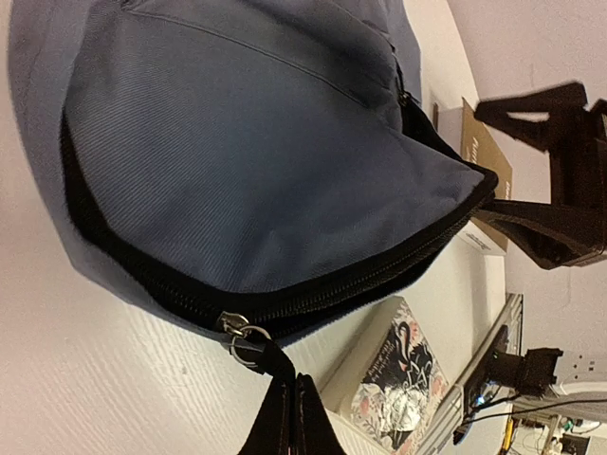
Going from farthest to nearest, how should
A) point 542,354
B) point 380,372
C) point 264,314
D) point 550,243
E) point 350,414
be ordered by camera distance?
point 542,354, point 380,372, point 350,414, point 550,243, point 264,314

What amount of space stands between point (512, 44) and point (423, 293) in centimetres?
47.6

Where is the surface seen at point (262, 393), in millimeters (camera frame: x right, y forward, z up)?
(-25, 223, -132)

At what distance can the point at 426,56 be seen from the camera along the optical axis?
0.383 m

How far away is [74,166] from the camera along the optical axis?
138 mm

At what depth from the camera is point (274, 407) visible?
0.072 m

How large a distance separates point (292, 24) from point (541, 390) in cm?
59.4

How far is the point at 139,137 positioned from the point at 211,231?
2.53 inches

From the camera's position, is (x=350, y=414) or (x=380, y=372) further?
(x=380, y=372)

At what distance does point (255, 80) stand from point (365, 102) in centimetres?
10.7

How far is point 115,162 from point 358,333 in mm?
245

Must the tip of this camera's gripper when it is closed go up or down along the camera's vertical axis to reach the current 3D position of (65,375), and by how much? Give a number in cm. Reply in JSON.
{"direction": "down", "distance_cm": 3.9}

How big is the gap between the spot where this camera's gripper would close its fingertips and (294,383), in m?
0.012

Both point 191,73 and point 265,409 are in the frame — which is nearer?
point 265,409

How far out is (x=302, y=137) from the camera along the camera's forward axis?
217mm

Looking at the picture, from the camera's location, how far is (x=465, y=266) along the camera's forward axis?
43.3cm

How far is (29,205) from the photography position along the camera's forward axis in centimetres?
13.5

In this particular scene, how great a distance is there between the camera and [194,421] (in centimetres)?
18.9

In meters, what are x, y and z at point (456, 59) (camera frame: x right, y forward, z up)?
(0.272, 0.452, 0.274)

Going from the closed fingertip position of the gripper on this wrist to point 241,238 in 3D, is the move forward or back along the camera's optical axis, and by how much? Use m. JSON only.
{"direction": "forward", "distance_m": 0.081}

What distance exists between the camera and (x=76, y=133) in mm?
139

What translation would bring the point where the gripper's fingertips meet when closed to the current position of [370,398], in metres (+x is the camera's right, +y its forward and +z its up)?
(0.066, 0.159, -0.105)

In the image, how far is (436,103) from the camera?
1.279ft

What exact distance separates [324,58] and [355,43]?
2.9 cm

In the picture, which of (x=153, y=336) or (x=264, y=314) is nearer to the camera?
(x=264, y=314)

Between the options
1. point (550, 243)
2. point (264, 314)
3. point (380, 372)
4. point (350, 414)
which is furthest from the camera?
point (380, 372)

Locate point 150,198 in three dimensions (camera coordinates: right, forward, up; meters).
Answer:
(-0.074, 0.154, 0.012)
